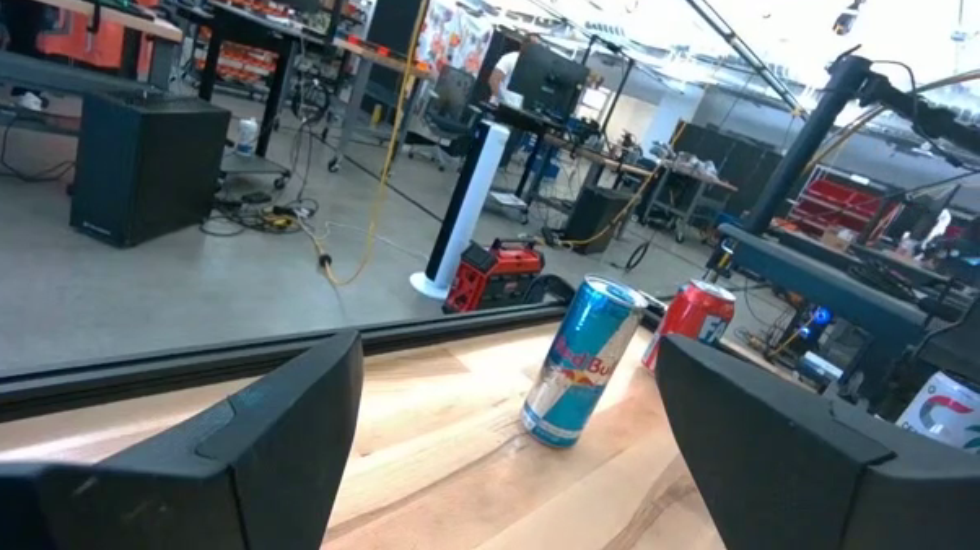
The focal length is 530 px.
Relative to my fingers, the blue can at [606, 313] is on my right.
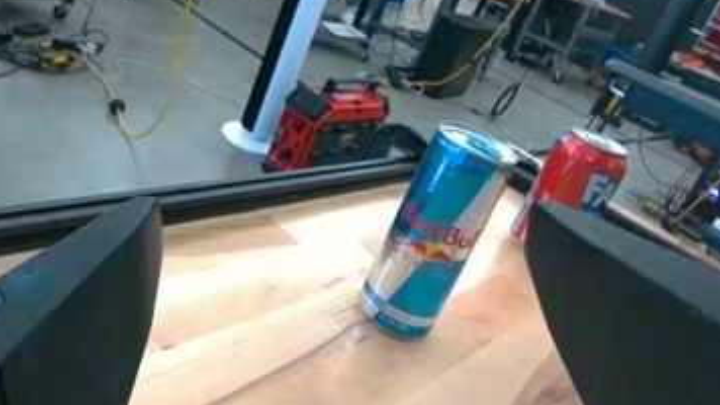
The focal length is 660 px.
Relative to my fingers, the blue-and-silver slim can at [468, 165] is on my right.
